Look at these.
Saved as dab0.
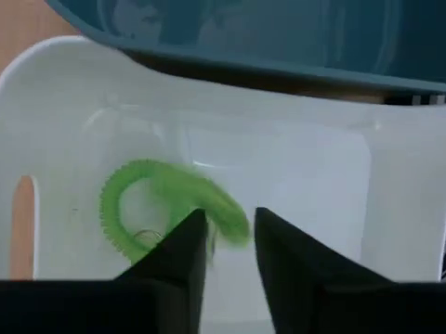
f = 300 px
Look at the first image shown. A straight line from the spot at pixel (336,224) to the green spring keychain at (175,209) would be 10.2 cm long.
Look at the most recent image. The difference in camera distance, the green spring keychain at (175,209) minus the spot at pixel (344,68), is -2.6 cm.
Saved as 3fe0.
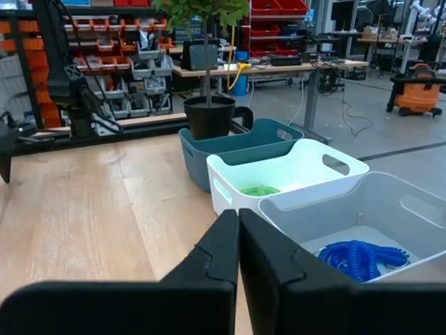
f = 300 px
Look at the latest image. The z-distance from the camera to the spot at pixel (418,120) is 364.9 cm.
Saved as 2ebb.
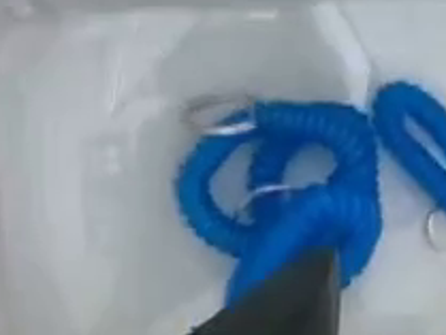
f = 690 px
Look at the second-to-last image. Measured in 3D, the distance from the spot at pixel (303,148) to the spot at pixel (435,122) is 386.8 cm.
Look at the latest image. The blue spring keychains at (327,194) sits 19.0 cm from the camera.
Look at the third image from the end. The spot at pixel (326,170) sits 18.5 cm from the camera.
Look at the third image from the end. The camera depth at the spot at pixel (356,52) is 18.5 cm.
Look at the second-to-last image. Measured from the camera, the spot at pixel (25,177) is 54.8 cm away.
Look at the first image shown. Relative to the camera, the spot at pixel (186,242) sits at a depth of 7.6 cm.
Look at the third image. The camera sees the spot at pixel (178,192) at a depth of 21.3 cm.
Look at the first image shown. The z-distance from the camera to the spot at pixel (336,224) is 19.1 cm.
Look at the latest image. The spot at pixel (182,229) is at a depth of 21.8 cm.
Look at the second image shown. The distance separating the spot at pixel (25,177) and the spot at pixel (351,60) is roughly 290.6 cm.
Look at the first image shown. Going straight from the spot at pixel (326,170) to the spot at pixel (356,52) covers 7.3 cm.
